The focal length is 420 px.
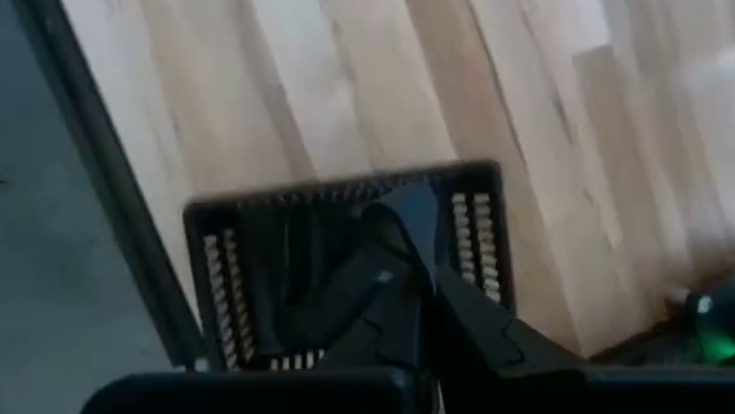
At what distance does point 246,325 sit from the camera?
0.735ft

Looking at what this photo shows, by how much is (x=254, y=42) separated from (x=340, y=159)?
0.278 feet

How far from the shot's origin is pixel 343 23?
25.6 centimetres

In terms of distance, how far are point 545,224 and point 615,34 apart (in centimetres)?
14.4

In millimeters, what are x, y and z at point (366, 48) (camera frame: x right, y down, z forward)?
(0, -98, 259)

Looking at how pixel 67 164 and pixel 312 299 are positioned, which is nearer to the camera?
pixel 312 299

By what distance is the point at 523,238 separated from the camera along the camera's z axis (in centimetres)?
28.1

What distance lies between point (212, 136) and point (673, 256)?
33.4cm

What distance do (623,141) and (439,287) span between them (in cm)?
26.9

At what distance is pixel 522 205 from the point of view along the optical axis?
0.918 feet

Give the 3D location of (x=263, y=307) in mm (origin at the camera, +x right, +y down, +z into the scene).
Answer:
(-55, 53, 225)

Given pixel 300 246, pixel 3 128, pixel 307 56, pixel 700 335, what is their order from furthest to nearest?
pixel 3 128, pixel 700 335, pixel 307 56, pixel 300 246

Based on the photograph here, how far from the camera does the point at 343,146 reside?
0.259m

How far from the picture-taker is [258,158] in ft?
0.825

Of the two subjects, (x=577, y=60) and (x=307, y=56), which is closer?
(x=307, y=56)

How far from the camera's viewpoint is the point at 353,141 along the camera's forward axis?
260 mm

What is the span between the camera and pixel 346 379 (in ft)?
0.115

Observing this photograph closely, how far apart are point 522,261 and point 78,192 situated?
100.5 centimetres

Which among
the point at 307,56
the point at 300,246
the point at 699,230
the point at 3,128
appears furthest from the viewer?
the point at 3,128

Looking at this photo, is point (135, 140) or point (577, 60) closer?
point (135, 140)

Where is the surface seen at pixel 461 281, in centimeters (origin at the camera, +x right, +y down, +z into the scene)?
(2.1, 1.7, 9.3)

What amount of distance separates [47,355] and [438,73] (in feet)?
3.614

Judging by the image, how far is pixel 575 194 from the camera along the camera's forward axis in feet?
0.938
